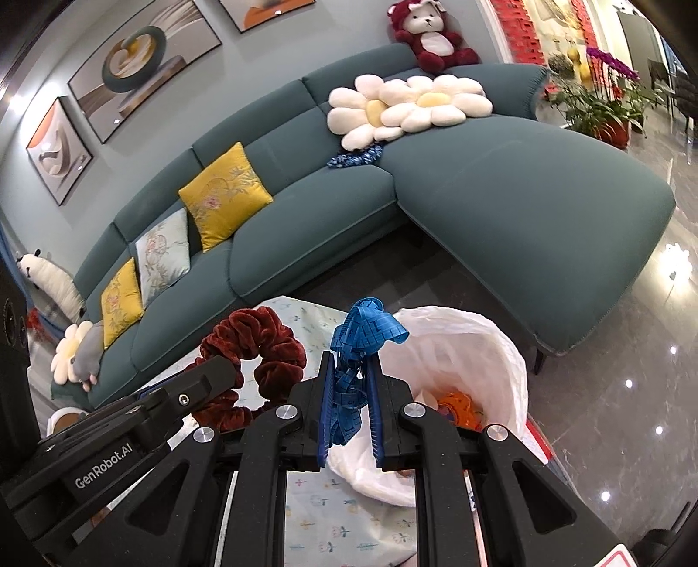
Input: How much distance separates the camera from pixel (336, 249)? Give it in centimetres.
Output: 94.7 cm.
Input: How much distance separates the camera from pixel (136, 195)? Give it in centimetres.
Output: 115.6 cm.
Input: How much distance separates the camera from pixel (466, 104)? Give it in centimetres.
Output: 87.6 cm.
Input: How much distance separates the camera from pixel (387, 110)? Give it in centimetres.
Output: 108.7 cm.
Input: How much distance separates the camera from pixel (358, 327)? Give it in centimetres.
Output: 11.6 cm.
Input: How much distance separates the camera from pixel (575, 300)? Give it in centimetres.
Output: 35.0 cm.
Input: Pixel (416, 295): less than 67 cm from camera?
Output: No.
